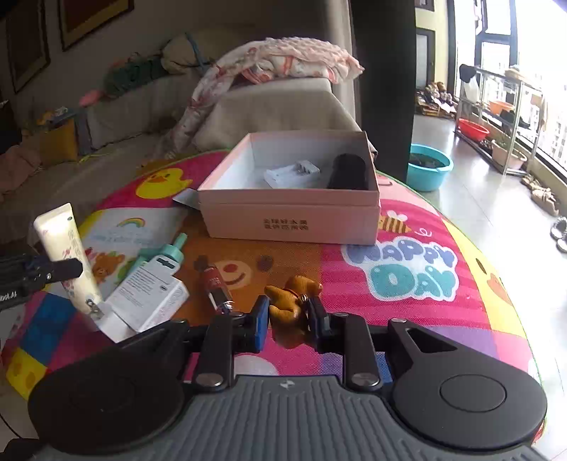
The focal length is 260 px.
Q1. Does the spot at x=203, y=159 lie beyond 100 centimeters of the camera?
A1. No

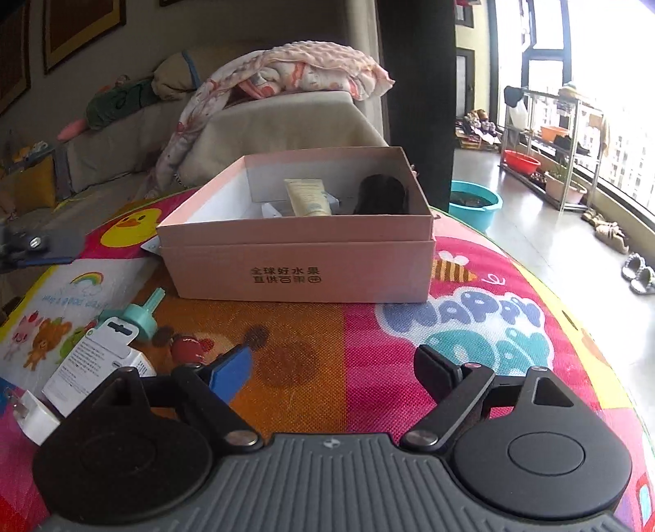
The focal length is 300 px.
Q2. Does the spot at x=509, y=418 lie beyond 3 centimeters of the camera?
A2. Yes

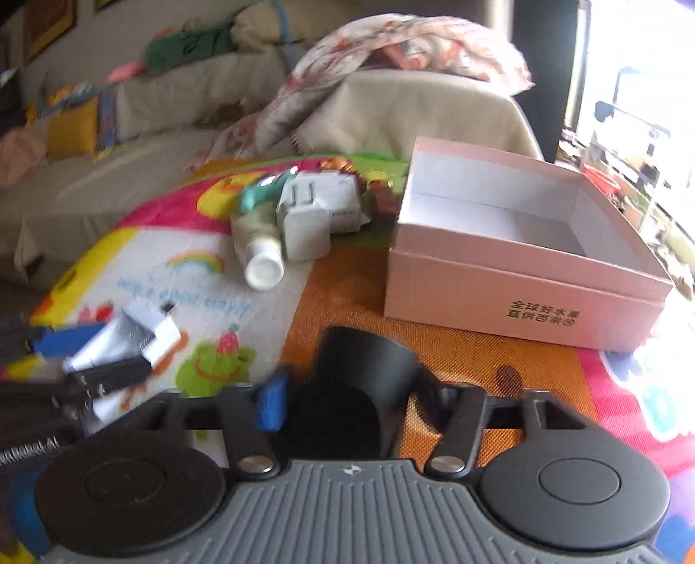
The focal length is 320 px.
Q3. Does the spot at x=223, y=477 lie beyond 8 centimeters of the camera?
A3. No

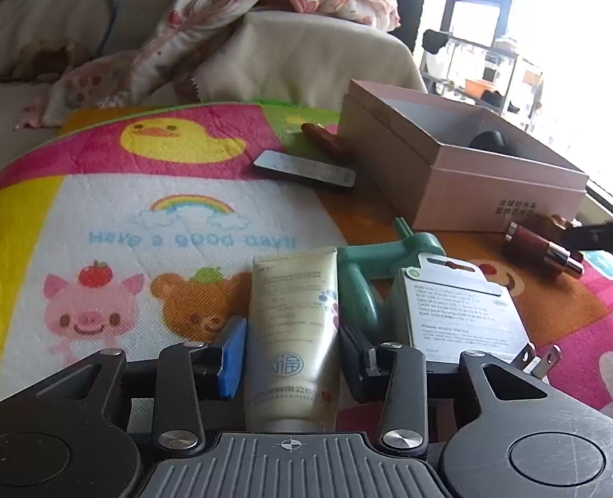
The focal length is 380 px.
Q4. Does the spot at x=322, y=302 lie beyond 11 centimeters of the camera?
A4. Yes

